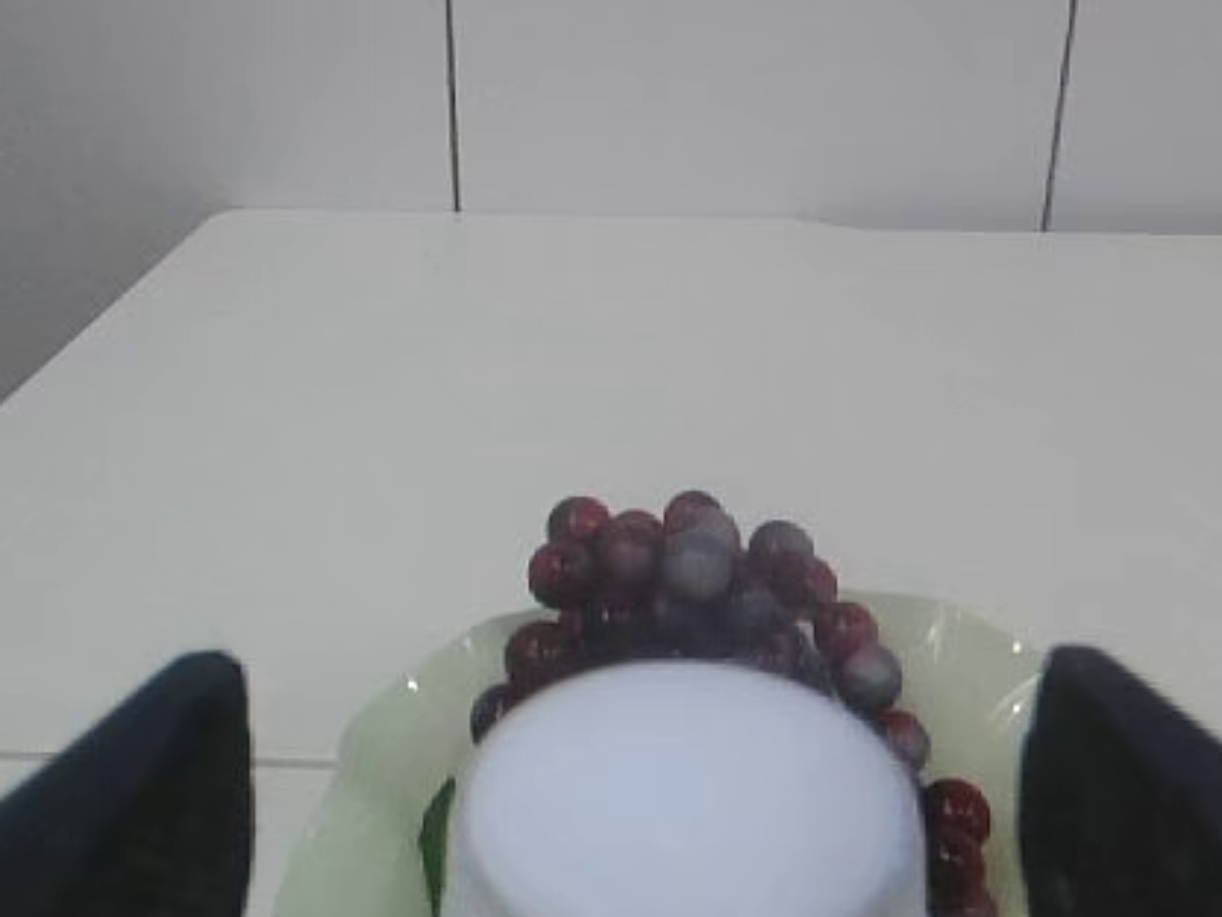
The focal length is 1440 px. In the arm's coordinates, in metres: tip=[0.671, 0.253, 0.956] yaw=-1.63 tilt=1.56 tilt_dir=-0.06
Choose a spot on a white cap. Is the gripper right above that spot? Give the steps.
White cap: at (688, 839)
Spot straight below the gripper: (634, 783)
Error right in the image ≈ 0.003 m
Error up in the image ≈ -0.006 m
Image right, in the arm's axes = (cos(yaw), sin(yaw)) = (cos(-1.63), sin(-1.63)) = (-0.059, -0.998)
Image up, in the arm's axes = (-sin(yaw), cos(yaw)) = (0.998, -0.059)
Move = error right · image right + error up · image up = 0.003 · (-0.059, -0.998) + (-0.006) · (0.998, -0.059) = (-0.006, -0.003) m
Target = tip + move = (0.671, 0.253) + (-0.006, -0.003) = (0.665, 0.250) m
Distance to move = √((-0.006)² + (-0.003)²) = 0.007 m
Lined up (within 0.02 m)? 0.007 < 0.02, so yes
